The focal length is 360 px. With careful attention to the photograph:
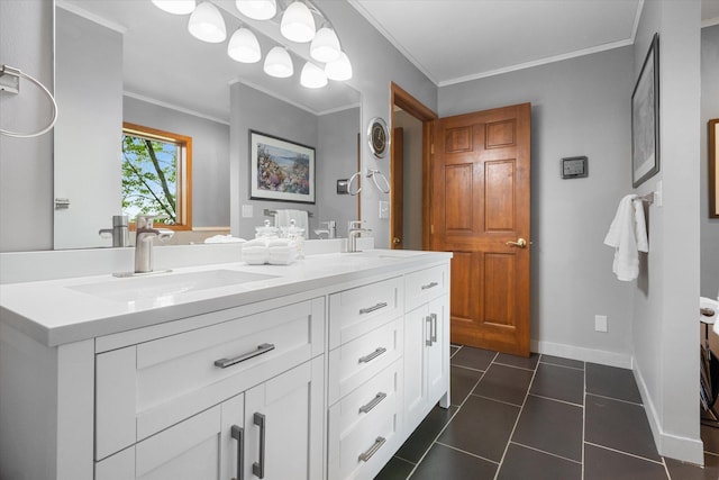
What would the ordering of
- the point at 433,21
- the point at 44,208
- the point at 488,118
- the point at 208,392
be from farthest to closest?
the point at 488,118, the point at 433,21, the point at 44,208, the point at 208,392

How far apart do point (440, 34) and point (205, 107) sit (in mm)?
1931

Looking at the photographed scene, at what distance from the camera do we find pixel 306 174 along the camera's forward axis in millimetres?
1933

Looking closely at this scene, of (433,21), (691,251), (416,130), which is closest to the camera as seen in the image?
(691,251)

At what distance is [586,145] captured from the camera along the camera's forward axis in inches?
109

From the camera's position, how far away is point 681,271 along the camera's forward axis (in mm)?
1618

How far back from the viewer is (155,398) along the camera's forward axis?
679 millimetres

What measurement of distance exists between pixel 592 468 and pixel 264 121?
2.12m

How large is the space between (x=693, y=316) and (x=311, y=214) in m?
1.87

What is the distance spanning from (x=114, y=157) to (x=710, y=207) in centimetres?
339

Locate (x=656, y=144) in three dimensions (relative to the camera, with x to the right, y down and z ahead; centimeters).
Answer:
(146, -47, 176)

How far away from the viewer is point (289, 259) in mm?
1435

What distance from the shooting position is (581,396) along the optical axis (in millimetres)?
2217

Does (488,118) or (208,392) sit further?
(488,118)

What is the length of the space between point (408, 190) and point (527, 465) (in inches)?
106

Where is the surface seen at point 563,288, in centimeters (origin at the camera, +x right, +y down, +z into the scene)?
(165, 39, 289)

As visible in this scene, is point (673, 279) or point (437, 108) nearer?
point (673, 279)

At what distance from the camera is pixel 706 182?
2420mm

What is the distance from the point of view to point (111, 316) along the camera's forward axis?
60 cm

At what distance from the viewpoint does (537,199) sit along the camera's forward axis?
2984mm

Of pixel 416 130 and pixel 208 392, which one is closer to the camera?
pixel 208 392

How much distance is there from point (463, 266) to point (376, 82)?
1.70m

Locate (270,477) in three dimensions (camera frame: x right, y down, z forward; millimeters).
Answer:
(-229, 607, 917)
